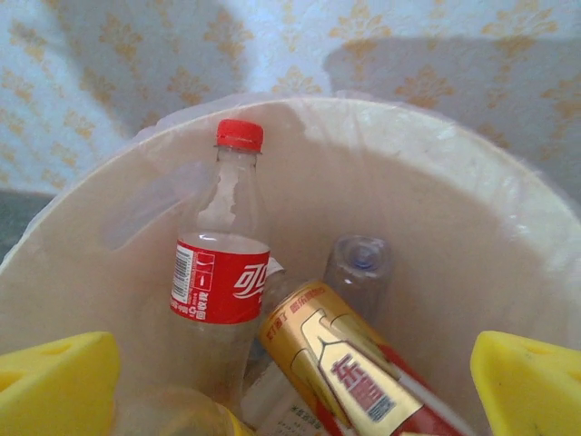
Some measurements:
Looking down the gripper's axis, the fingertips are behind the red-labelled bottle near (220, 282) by 4.1 in.
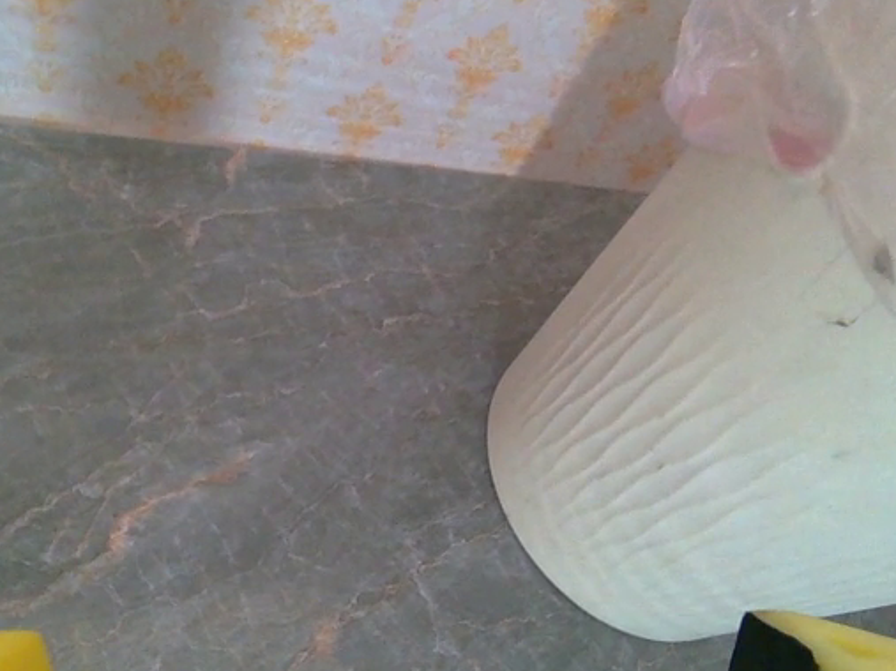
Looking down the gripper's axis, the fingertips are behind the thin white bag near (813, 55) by 7.4 in.
